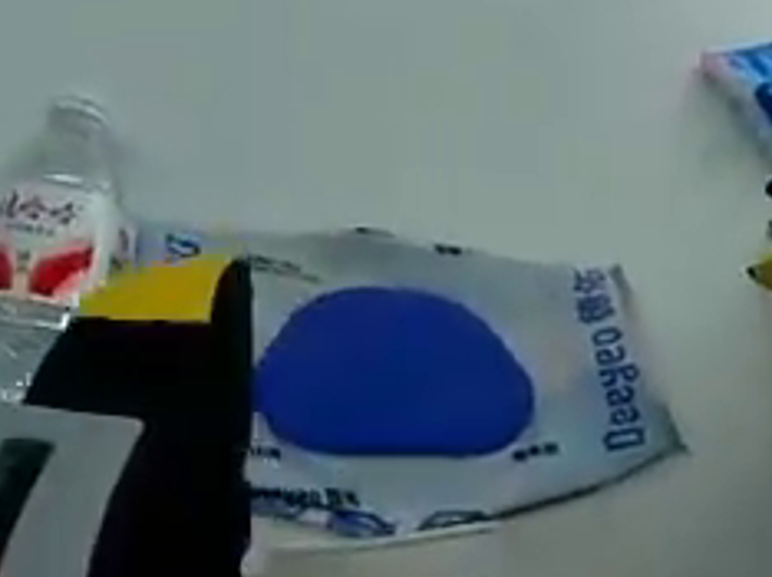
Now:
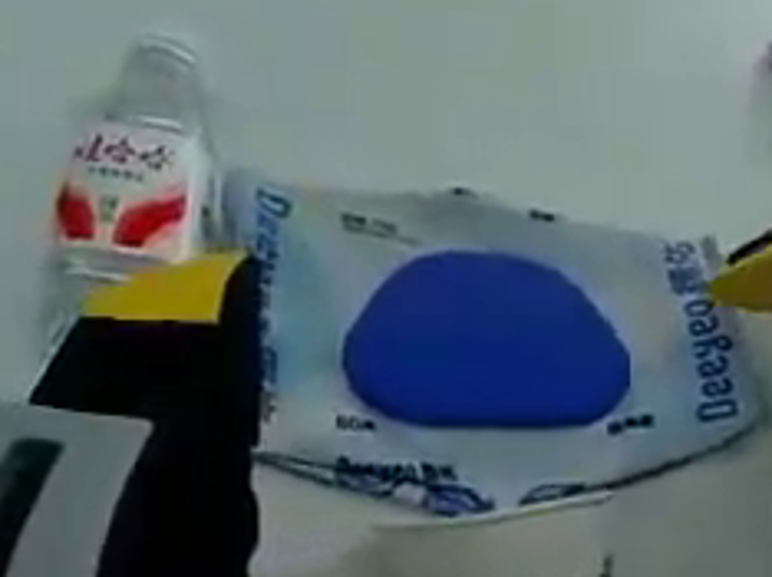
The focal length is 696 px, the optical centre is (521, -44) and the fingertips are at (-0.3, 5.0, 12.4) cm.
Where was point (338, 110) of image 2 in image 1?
[251, 153]
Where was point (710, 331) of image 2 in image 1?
[618, 360]
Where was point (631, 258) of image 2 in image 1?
[539, 289]
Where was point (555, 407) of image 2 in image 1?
[458, 436]
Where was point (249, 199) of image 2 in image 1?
[158, 245]
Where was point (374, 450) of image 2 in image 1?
[280, 475]
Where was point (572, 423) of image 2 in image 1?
[475, 451]
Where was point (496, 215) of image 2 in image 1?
[400, 252]
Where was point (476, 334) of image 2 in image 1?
[378, 368]
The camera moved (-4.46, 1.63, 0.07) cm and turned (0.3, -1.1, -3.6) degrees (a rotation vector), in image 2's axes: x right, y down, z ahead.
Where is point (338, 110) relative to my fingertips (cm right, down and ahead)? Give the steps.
Same point in image 1: (251, 153)
Lens distortion: too large to triangulate
Estimated depth ≈ 30.9 cm
Right of the camera ≈ -8.5 cm
Down from the camera ≈ 7.1 cm
From the fingertips = (right, down, depth) - fingertips = (-8.5, 7.1, 30.9) - (-0.3, 5.0, 12.4) = (-8.2, 2.1, 18.5) cm
Between the fingers? no
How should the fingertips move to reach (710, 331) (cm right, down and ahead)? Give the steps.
Same point in image 1: (618, 360)
Lens distortion: too large to triangulate
Estimated depth ≈ 25.3 cm
Right of the camera ≈ 7.9 cm
Down from the camera ≈ 15.7 cm
From the fingertips = (right, down, depth) - fingertips = (7.9, 15.7, 25.3) - (-0.3, 5.0, 12.4) = (8.2, 10.7, 12.9) cm
Between the fingers? no
